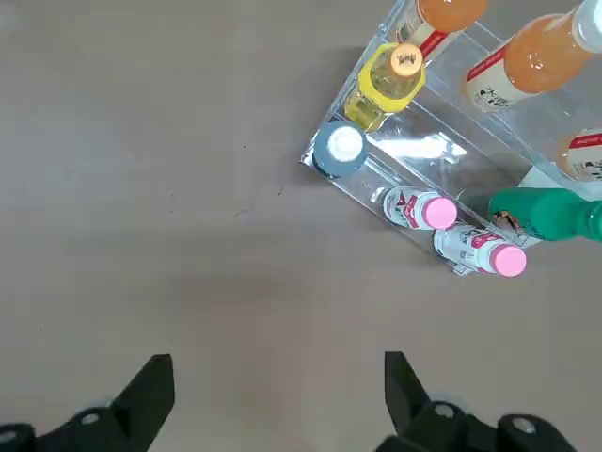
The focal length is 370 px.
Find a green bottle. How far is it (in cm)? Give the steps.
Position in the image: (550, 214)
Edge pixels: (544, 239), (545, 188)
Size in the image = √((545 - 544)² + (239 - 188)²) = 51 px
Real size ≈ 6.1 cm
Depth = focal length × real size / size in the image = 370 × 6.1 / 51 = 44.3 cm
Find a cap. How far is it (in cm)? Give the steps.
Position in the image: (506, 259)
Edge pixels: (507, 245), (507, 276)
Size in the image = 276 - 245 = 31 px
Real size ≈ 3.9 cm
Depth = focal length × real size / size in the image = 370 × 3.9 / 31 = 46.5 cm
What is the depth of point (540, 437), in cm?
8.5
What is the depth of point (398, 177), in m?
0.613
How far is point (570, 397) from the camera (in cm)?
68.5
